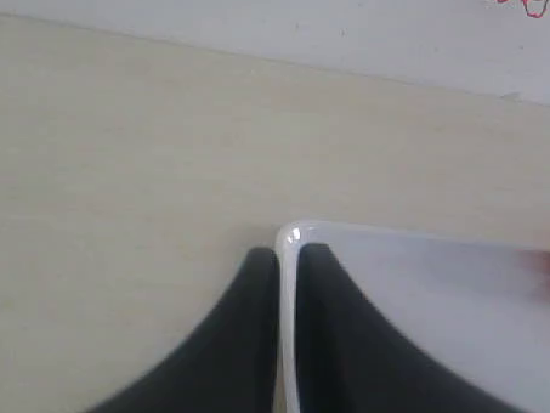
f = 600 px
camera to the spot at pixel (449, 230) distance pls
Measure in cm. 48.2 centimetres
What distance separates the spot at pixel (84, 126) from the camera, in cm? 49.9 centimetres
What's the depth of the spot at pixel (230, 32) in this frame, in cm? 66.3 centimetres
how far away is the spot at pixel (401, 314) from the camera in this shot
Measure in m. 0.393 metres
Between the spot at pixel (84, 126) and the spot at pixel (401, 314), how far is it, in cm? 29.6 centimetres
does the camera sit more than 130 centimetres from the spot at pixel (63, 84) no
